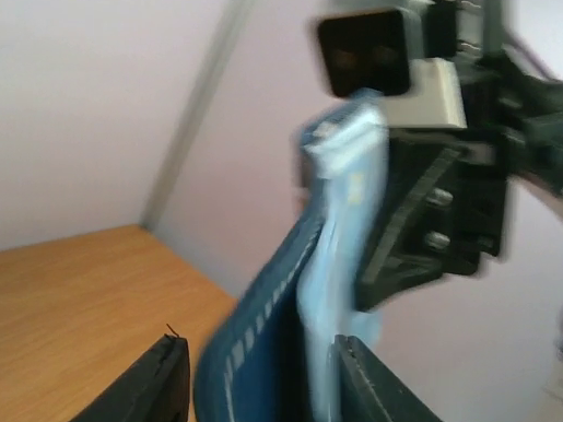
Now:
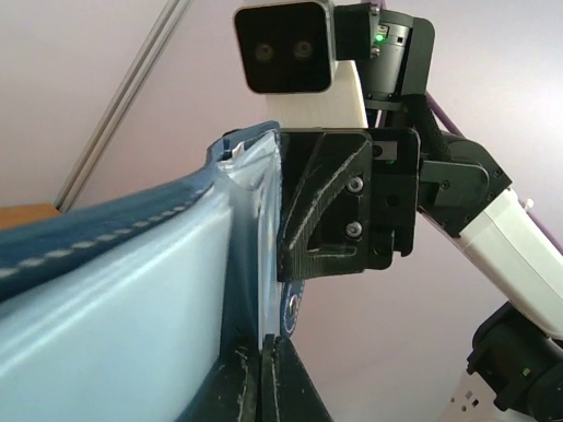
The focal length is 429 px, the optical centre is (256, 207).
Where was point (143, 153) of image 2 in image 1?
[220, 168]
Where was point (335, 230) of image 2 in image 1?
moved
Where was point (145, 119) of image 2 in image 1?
[219, 135]
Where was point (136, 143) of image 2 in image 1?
[212, 159]
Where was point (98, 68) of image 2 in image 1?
[172, 94]
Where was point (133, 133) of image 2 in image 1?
[209, 150]
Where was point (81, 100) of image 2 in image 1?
[159, 125]
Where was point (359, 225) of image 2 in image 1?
moved
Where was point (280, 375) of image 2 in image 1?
on the gripper
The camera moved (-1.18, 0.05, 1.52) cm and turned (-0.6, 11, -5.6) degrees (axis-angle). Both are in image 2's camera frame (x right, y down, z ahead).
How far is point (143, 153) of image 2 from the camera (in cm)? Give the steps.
In image 1: (220, 168)
Lens distortion: small
Corrected for the turn = (220, 168) rotated by (0.6, -11, 5.6) degrees = (139, 154)
Disparity in x = 139 − 143 = -4 px, too small to triangulate
Estimated depth ≈ 88.2 cm
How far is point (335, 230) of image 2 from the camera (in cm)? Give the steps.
In image 1: it moved, so can't triangulate
Estimated depth ≈ 19.9 cm
